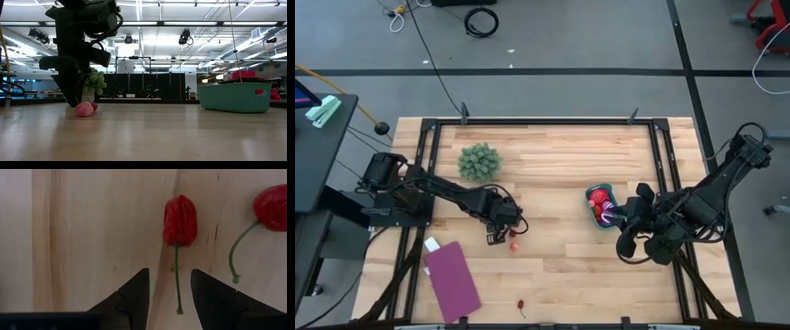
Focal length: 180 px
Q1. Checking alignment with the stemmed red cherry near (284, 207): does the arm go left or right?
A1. right

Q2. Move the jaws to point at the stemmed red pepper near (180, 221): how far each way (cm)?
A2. 0.5 cm right, 3.5 cm up

